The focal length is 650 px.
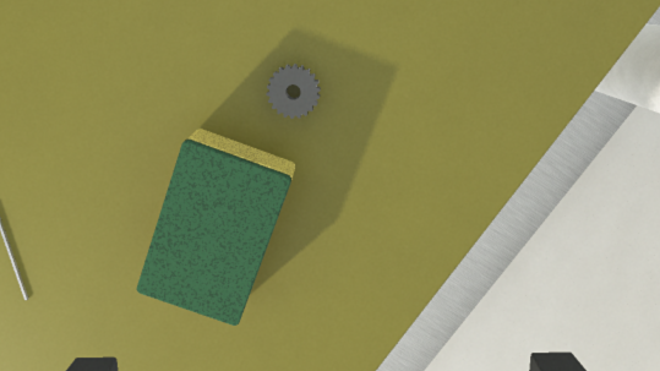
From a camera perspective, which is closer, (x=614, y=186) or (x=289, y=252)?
(x=289, y=252)

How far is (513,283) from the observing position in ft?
3.770

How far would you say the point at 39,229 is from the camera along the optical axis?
1.419 feet

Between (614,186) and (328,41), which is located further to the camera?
(614,186)

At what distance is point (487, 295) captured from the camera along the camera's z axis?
1.210m

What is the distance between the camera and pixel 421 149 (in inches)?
16.28

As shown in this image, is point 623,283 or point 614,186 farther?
point 614,186

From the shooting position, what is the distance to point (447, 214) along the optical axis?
0.425 metres

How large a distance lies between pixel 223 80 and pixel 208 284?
0.126 metres

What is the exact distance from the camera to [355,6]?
1.282ft

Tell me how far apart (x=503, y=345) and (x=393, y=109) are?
758 mm

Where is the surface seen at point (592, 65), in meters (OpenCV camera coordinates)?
(0.159, -0.073, 0.398)

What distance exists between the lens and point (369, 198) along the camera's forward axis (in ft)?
1.387

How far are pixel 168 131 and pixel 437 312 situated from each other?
0.917m

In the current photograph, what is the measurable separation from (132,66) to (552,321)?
77.9 cm

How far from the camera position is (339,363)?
0.455m

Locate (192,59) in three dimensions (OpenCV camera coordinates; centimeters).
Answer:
(-8.4, -7.8, 40.1)
